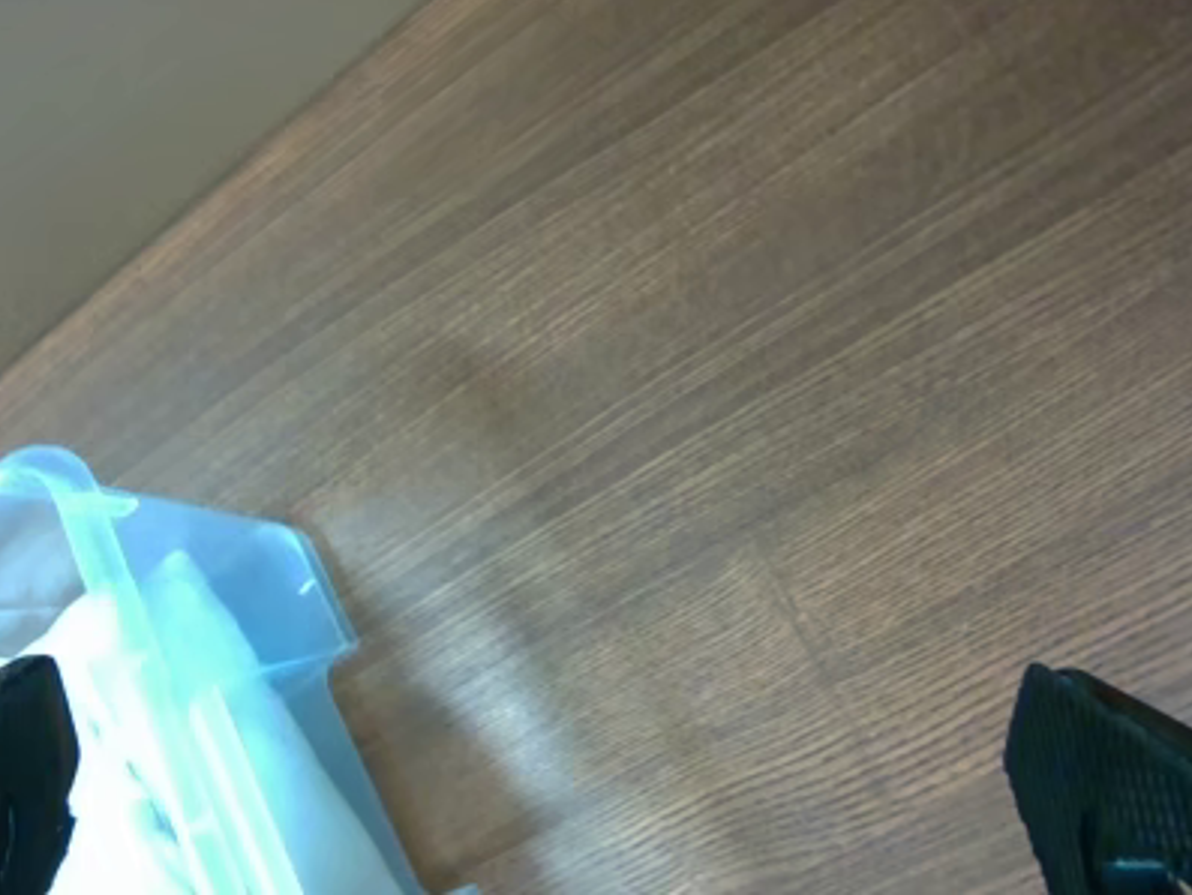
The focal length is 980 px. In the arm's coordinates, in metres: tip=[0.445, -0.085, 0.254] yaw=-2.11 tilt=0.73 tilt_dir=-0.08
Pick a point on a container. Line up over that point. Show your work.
Container: at (169, 596)
Where the gripper would land: (851, 604)
Error right in the picture ≈ -0.198 m
Error up in the picture ≈ 0.002 m
Picture right, in the arm's axes = (cos(yaw), sin(yaw)) = (cos(-2.11), sin(-2.11)) = (-0.513, -0.858)
Picture up, in the arm's axes = (-sin(yaw), cos(yaw)) = (0.858, -0.513)
Move = error right × picture right + error up × picture up = -0.198 × (-0.513, -0.858) + 0.002 × (0.858, -0.513) = (0.103, 0.169) m
New position = tip + move = (0.445, -0.085) + (0.103, 0.169) = (0.548, 0.084) m
Distance to move = √(0.103² + 0.169²) = 0.198 m
Lined up to begin with (within 0.02 m)? 0.198 ≥ 0.02, so no
